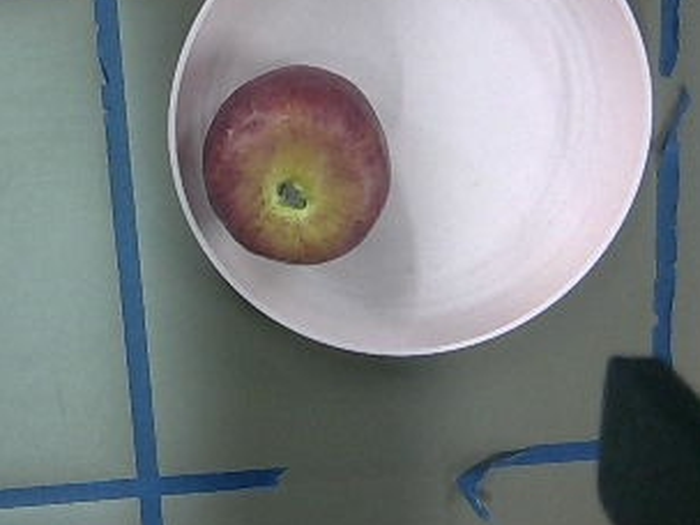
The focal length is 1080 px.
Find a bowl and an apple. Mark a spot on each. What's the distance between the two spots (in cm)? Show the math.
Bowl: at (489, 40), depth ≈ 45.4 cm
Apple: at (295, 155), depth ≈ 39.0 cm
Difference in the image plane ≈ 9.9 cm
Depth difference = 45.4 − 39.0 = 6.4 cm
Distance = √(difference in the image plane² + depth difference²) = √(9.9² + 6.4²) = 11.8 cm
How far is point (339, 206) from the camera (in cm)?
39.4
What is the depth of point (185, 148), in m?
0.44
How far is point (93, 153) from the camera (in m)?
0.47
